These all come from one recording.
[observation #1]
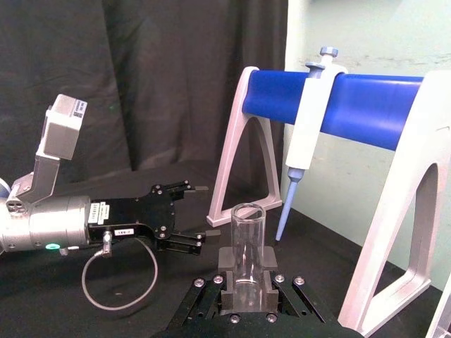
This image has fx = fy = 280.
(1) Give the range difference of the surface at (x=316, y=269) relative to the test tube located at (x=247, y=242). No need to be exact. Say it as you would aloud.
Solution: two hundred seventy millimetres
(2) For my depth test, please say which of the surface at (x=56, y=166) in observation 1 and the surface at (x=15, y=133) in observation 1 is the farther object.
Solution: the surface at (x=15, y=133) in observation 1
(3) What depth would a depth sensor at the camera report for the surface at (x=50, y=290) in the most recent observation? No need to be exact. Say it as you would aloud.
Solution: three hundred seventy millimetres
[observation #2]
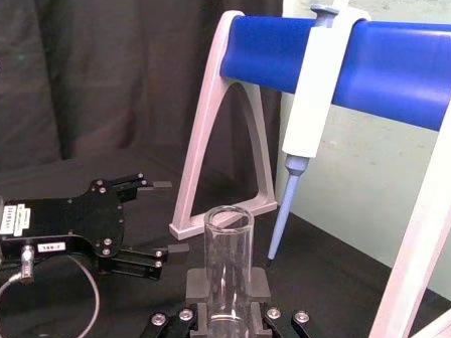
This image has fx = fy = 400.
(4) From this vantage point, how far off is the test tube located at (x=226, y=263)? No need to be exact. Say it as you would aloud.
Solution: one hundred forty-five millimetres
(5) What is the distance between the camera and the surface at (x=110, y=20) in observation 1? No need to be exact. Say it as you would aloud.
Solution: six hundred twenty millimetres
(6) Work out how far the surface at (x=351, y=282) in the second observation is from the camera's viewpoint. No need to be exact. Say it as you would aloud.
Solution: four hundred fifty-three millimetres
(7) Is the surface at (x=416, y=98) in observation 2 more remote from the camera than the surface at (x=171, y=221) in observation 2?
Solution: nope
